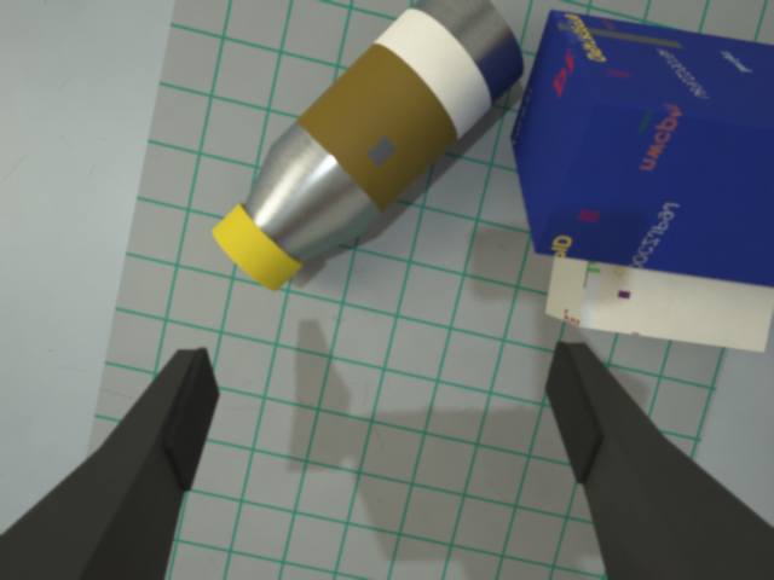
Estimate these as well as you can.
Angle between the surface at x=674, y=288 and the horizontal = 0 deg
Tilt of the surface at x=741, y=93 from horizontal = 51 deg
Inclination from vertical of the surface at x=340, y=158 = 87 deg
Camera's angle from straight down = 5 deg
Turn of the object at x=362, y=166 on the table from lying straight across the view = 44 deg
